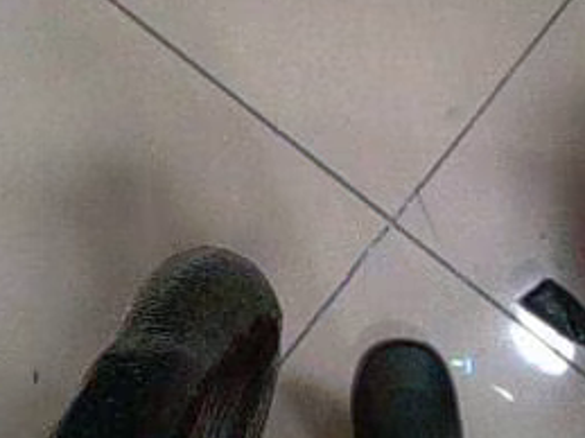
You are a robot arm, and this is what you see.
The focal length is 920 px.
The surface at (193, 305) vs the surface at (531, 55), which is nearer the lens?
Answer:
the surface at (193, 305)
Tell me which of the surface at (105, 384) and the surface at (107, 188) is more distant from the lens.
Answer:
the surface at (107, 188)
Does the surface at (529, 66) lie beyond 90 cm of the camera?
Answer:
no
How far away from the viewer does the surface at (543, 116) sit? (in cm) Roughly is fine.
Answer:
around 61 cm
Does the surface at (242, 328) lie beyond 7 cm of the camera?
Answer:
yes
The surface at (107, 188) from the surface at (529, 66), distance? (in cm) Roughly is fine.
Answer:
around 30 cm
